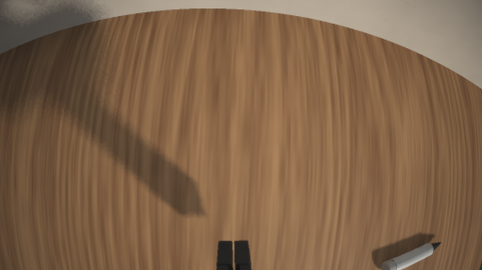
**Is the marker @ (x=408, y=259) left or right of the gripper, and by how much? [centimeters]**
16.6 cm right

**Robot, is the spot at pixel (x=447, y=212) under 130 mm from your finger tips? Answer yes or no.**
no

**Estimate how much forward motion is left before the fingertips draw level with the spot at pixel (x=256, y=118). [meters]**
0.049 m

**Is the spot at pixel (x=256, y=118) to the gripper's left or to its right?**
right

